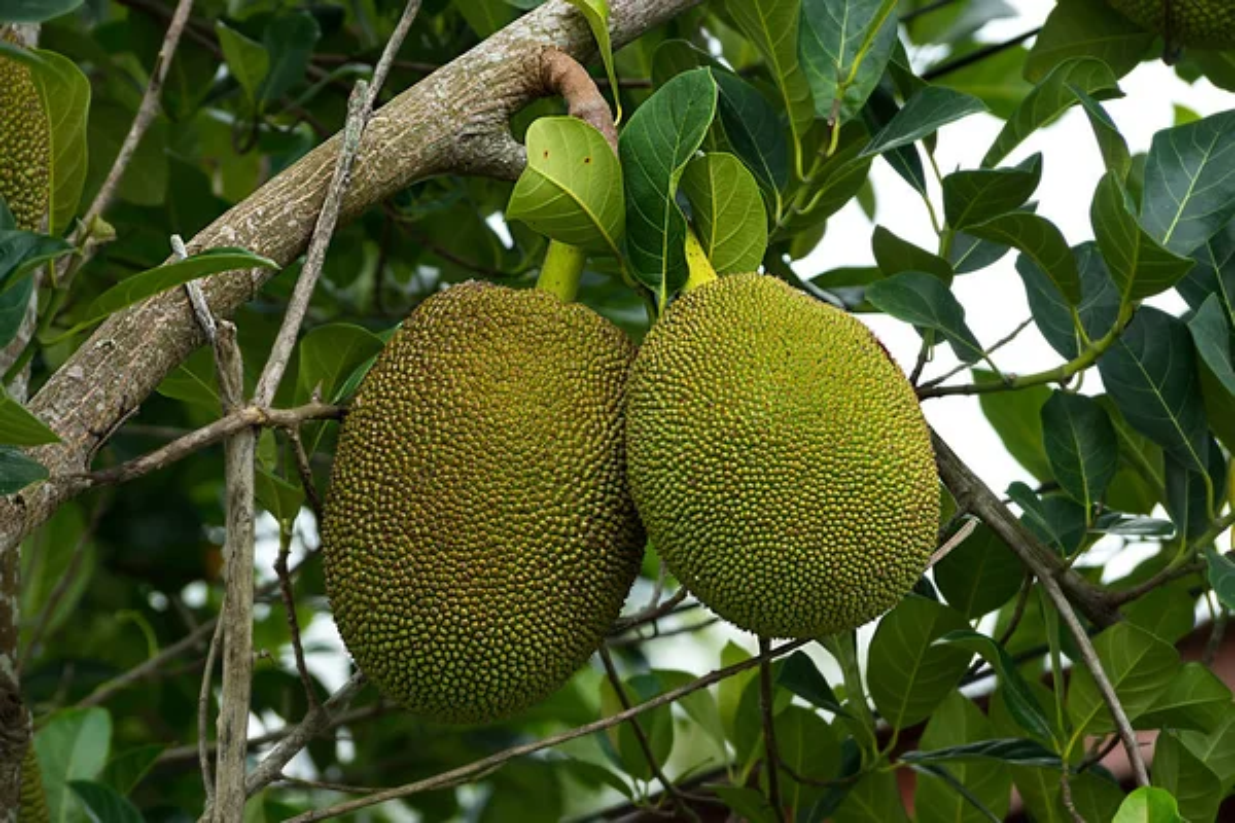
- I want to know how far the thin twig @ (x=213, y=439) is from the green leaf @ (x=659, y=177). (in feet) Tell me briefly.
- Straight line: 1.2 ft.
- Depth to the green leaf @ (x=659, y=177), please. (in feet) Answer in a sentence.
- It's about 5.3 ft away.
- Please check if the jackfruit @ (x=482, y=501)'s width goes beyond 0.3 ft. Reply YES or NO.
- YES
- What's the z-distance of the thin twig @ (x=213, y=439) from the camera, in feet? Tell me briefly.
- 4.7 ft from the camera.
